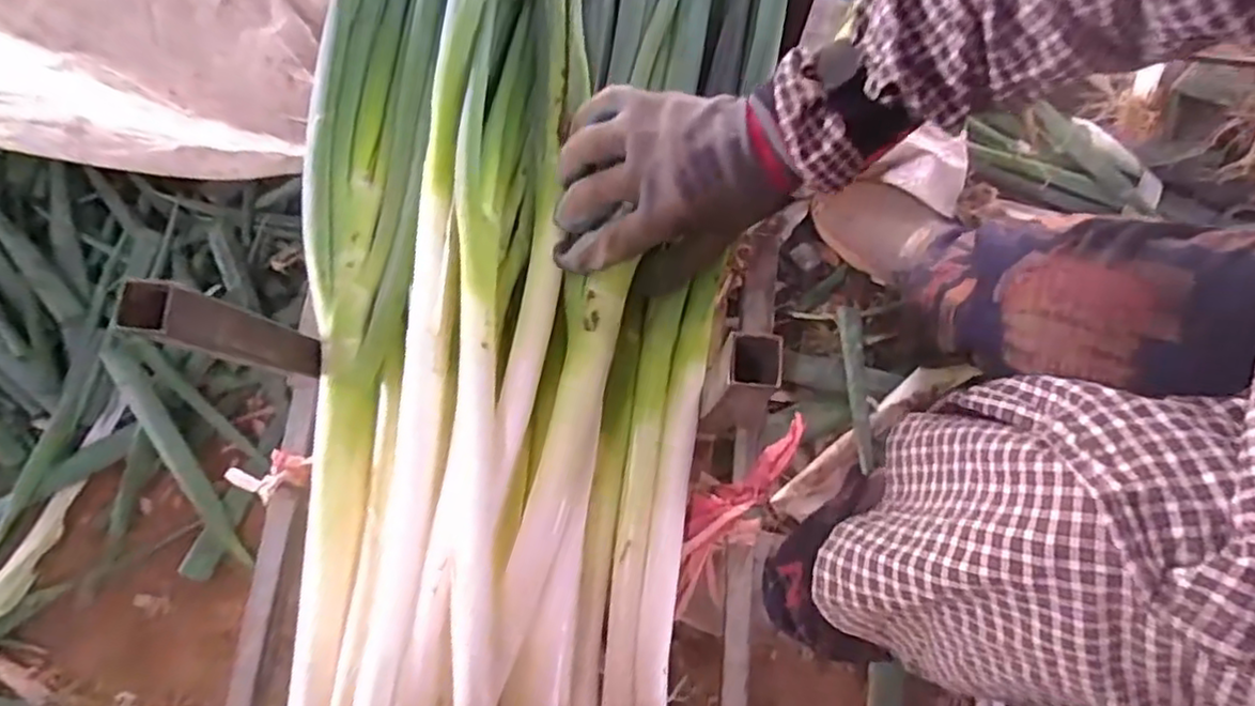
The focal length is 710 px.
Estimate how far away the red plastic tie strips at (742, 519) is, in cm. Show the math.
Edges: (800, 414), (677, 618)
Real size: about 17.3 cm
Size in pixels = sqrt((800 - 677)^2 + (618 - 414)^2) = 238 px
Distance = focal length * real size / size in pixels = 710 * 17.3 / 238 = 51.6 cm
